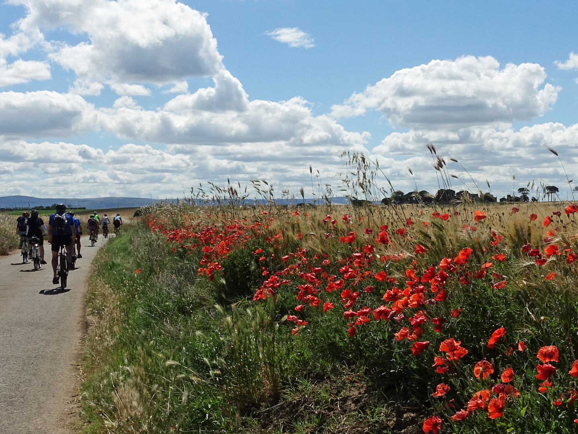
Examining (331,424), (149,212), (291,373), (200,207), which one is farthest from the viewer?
(149,212)

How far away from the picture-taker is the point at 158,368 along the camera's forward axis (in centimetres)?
524

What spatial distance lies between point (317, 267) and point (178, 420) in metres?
2.45

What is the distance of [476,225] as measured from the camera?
5.14 metres

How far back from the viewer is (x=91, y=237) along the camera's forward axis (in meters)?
31.9

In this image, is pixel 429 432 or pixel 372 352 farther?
pixel 372 352

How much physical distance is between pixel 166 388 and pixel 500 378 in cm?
325

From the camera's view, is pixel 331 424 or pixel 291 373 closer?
pixel 331 424

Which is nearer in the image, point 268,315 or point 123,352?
point 268,315

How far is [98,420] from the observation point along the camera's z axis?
16.6ft

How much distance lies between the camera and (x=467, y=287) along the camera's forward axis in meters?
3.69

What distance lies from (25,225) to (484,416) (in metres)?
22.2

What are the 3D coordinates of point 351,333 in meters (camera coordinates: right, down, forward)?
(0.44, 0.82, 3.70)

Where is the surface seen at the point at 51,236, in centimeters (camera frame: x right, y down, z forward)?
(-605, 51, 1388)

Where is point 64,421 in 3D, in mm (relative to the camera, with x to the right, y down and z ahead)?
(-2223, 2029, 5383)

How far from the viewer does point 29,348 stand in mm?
7891

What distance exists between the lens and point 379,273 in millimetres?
4293

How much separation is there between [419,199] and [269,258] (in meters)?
2.36

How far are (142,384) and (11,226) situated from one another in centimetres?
3218

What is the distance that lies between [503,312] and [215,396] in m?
2.46

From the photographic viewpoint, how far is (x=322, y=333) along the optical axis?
14.5 feet

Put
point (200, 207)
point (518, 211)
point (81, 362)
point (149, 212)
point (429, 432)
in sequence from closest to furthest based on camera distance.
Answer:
point (429, 432)
point (518, 211)
point (81, 362)
point (200, 207)
point (149, 212)

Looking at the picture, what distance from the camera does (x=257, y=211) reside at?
12773 millimetres
